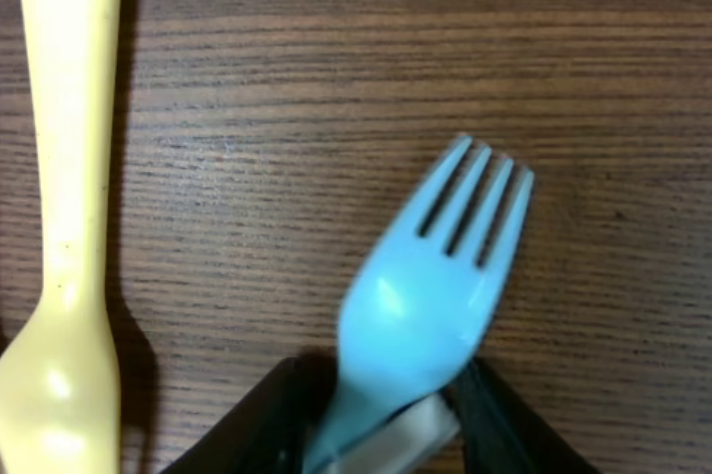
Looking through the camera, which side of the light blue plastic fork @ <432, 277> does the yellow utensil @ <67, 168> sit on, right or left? left
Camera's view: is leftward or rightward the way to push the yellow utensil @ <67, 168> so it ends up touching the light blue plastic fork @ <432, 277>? rightward
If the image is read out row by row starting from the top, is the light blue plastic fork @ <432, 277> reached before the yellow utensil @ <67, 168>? no
